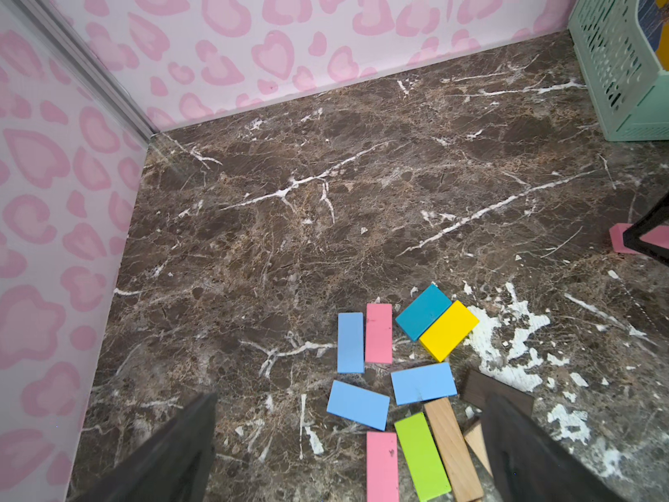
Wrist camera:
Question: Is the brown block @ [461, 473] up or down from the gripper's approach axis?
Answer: Down.

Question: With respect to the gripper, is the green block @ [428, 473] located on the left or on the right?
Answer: Right.

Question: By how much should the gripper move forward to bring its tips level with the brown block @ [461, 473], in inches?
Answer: 3.0 inches.

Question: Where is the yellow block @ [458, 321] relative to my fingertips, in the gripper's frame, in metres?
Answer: Right: 0.118 metres, down: 0.112 metres and forward: 0.174 metres.

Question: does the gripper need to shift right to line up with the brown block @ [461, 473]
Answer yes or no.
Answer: Yes.

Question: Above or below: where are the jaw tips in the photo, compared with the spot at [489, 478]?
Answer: Above.

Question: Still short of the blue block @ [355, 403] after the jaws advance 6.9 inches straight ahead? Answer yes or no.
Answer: No.

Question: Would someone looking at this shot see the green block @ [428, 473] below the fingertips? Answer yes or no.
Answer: Yes.

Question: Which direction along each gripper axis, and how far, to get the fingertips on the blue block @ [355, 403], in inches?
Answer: Right: 0.3 inches, down: 6.7 inches and forward: 4.9 inches.

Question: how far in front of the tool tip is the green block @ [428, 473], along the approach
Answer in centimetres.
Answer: 7.7 centimetres.

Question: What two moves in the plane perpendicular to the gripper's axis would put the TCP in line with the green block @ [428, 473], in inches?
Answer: Right: 2.8 inches and down: 7.5 inches.

